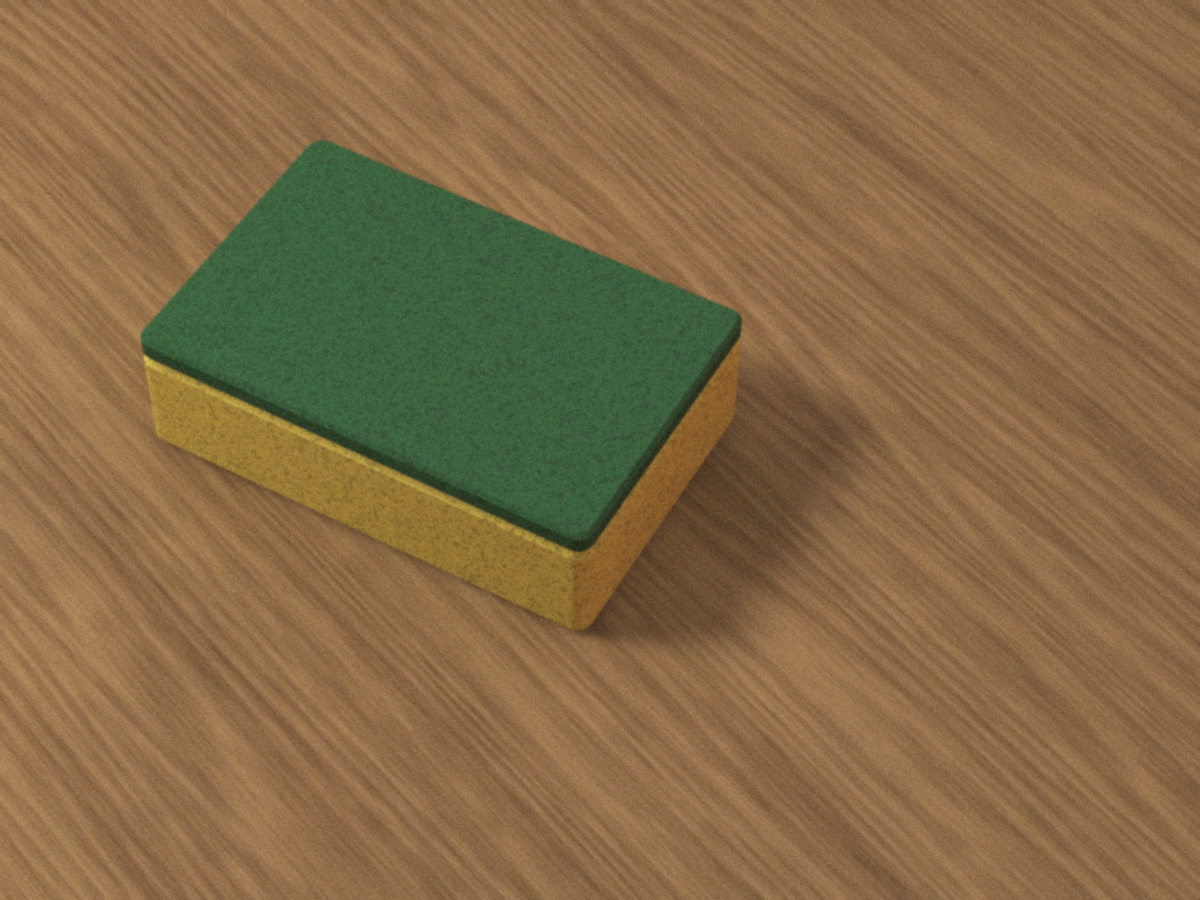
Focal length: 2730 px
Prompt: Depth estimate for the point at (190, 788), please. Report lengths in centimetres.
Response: Around 56.9 cm.

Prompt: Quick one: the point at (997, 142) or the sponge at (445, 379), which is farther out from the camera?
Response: The point at (997, 142).

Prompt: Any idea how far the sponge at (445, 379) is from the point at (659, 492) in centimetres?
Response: Around 5.3 cm.

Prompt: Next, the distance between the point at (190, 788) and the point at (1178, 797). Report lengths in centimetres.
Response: Around 20.7 cm.

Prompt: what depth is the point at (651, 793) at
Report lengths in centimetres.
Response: Around 57.0 cm.

